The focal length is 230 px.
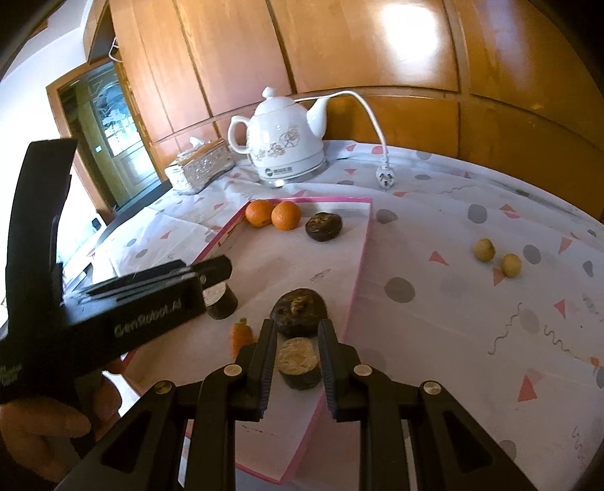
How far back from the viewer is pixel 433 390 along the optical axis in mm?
62

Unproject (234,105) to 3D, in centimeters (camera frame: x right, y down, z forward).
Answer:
(-19.3, -48.8, 58.1)

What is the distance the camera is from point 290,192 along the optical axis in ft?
1.272

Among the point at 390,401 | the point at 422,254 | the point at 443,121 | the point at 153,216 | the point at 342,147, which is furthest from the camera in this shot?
the point at 153,216

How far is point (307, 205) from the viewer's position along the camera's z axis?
31.3 cm

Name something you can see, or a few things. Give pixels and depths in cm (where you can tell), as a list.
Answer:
- pink-rimmed tray (356,263)
- carrot (241,334): 18.5 cm
- dark fruit (298,311): 18.0 cm

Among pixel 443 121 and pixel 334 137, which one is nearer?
pixel 443 121

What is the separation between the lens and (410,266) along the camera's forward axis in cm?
22.0

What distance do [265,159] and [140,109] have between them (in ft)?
3.940

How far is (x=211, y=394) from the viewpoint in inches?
2.52

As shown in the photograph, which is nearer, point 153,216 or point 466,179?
point 466,179

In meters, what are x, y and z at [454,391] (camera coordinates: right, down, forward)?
(0.119, 0.096, 0.125)

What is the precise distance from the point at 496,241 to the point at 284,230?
28.7 cm

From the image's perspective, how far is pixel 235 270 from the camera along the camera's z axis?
275 millimetres

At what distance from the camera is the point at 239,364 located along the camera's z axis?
0.085 m

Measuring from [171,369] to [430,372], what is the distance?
23.2 centimetres

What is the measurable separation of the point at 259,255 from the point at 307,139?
247mm

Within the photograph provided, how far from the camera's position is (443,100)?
11.09 inches
